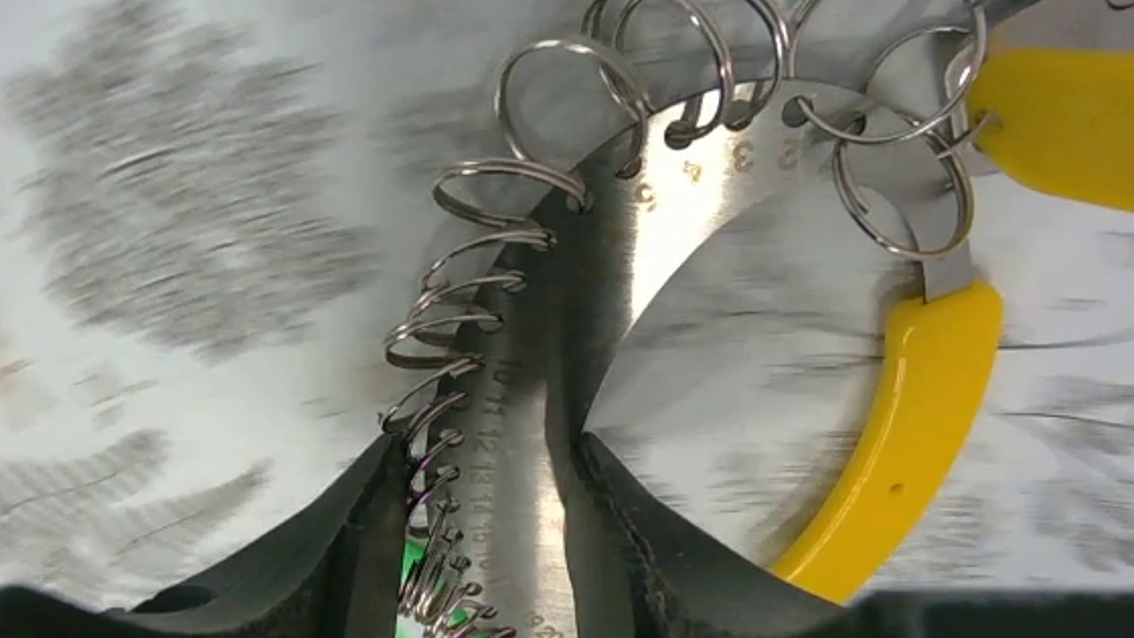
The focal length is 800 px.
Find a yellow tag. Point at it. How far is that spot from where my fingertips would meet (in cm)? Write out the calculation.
Where the fingertips would meet: at (489, 448), depth ≈ 14.9 cm
Yellow tag: at (1060, 136), depth ≈ 9.3 cm
Forward = object depth - fingertip depth = 9.3 - 14.9 = -5.6 cm
Right of the fingertips ≈ 6.8 cm
Down from the fingertips ≈ -4.4 cm
Total distance = sqrt(forward^2 + right^2 + down^2) = sqrt((-5.6)^2 + 6.8^2 + (-4.4)^2) = 9.8 cm
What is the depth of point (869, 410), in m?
0.144
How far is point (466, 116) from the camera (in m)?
0.116
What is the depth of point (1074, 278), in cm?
12.6
